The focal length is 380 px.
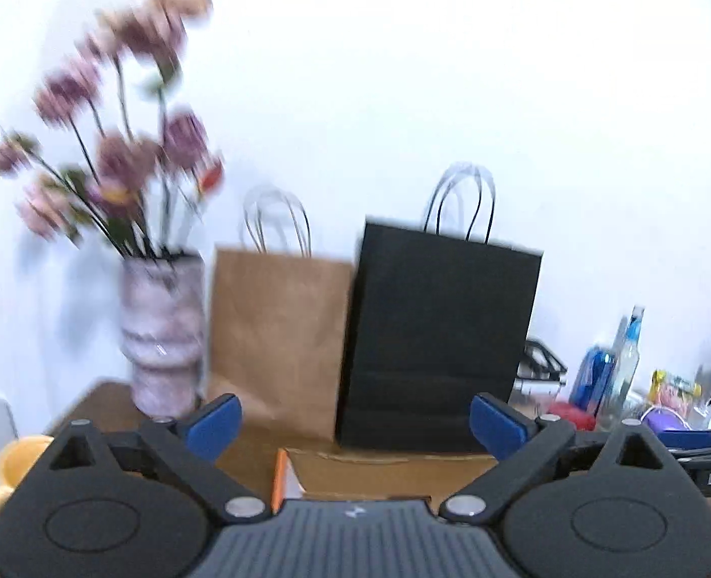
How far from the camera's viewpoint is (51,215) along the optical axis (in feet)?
1.08

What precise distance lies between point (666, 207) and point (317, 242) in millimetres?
762

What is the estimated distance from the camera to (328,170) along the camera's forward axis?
551 millimetres

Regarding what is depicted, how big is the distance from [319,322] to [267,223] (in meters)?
0.17

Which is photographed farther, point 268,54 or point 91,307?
point 91,307

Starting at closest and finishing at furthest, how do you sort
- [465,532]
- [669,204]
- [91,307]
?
[465,532] < [91,307] < [669,204]

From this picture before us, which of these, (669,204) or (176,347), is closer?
(176,347)

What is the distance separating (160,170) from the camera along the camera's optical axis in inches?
14.64

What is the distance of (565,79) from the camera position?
544 millimetres

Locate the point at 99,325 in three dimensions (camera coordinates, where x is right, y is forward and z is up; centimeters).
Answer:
(-46.3, 56.5, -6.1)

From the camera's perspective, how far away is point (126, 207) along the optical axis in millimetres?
358

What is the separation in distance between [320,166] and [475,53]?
0.34 metres

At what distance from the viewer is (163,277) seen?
44.2 centimetres

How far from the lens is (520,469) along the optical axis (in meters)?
0.07

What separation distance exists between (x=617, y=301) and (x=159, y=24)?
0.86m

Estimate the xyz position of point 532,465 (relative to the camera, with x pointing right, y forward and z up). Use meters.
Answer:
(0.039, 0.070, -0.038)

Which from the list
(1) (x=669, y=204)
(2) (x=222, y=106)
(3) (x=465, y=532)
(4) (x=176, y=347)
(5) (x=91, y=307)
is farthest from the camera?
(1) (x=669, y=204)

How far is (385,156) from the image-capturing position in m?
0.55

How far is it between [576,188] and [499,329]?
0.33 metres

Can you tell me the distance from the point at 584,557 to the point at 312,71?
619 mm

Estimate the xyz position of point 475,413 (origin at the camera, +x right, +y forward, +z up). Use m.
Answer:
(0.046, 0.132, -0.047)

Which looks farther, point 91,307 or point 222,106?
point 91,307

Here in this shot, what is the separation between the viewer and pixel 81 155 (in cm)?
49.6
